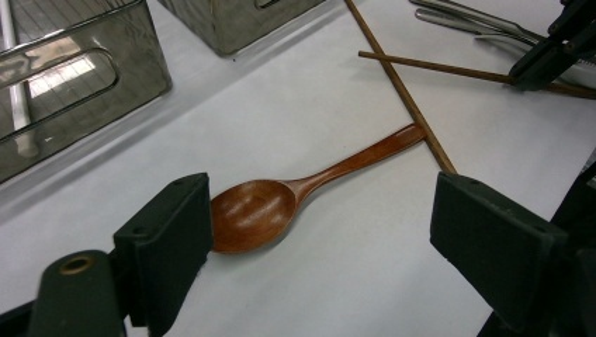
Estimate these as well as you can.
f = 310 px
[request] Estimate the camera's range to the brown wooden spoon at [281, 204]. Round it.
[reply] 19 centimetres
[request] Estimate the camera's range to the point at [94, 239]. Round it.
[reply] 18 centimetres
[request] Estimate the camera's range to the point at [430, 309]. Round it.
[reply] 19 centimetres
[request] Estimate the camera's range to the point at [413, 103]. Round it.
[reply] 25 centimetres
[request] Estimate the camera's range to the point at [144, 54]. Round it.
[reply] 19 centimetres
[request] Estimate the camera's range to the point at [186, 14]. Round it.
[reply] 25 centimetres
